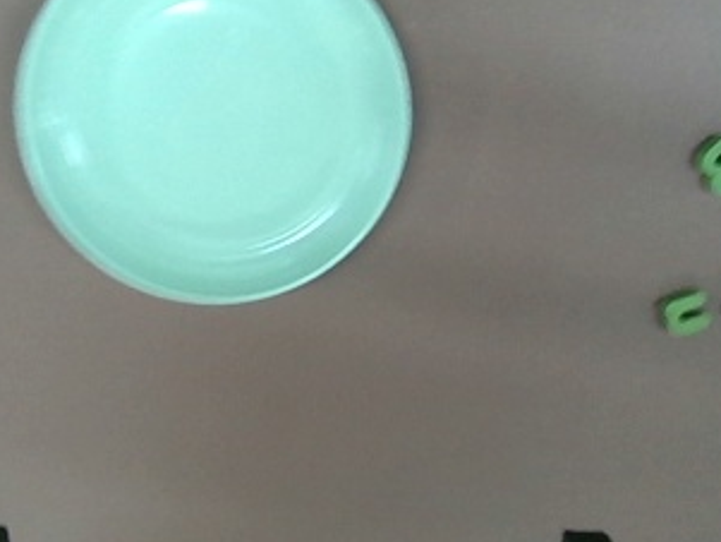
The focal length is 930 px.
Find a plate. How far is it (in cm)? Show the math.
Pixel: (216, 87)
Edges: (15, 111), (410, 111)
Size in the image = 410 - 15 = 395 px
Physical size ≈ 20.2 cm
Distance = focal length * physical size / size in the image = 930 * 20.2 / 395 = 47.6 cm
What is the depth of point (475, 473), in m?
0.579
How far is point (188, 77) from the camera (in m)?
0.495
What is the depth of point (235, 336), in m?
0.542
